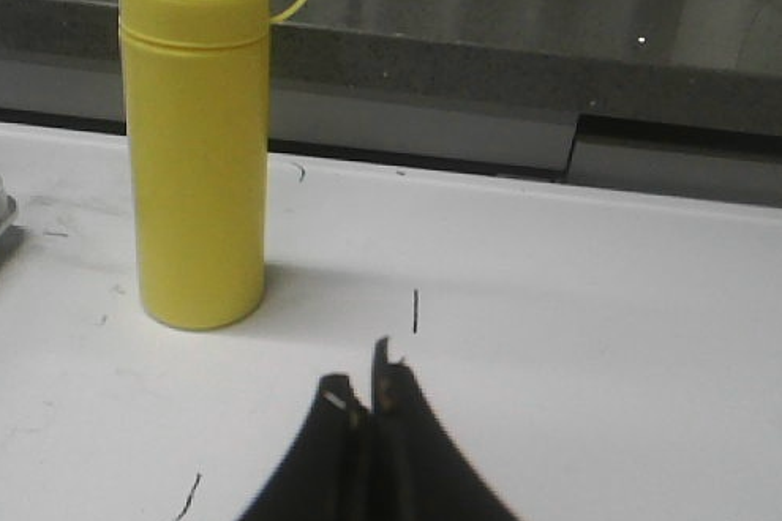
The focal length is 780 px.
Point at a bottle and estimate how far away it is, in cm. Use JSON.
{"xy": [195, 8], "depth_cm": 31.2}
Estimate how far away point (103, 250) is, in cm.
43.8
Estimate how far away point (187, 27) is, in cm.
31.4
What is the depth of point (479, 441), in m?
0.34
